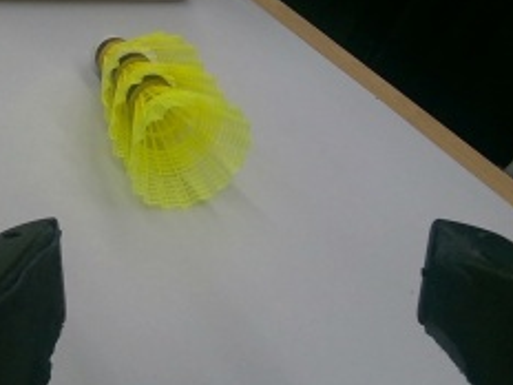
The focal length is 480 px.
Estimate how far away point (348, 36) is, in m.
1.478
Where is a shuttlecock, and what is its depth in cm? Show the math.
Pixel: (175, 125)
Endpoints: (135, 38), (210, 196)
Apparent size = √((210 - 135)² + (196 - 38)²) = 175 px
Physical size ≈ 10.0 cm
Depth = focal length × physical size / apparent size = 480 × 10.0 / 175 = 27.4 cm
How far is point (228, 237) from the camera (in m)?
0.253
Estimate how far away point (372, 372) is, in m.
0.224
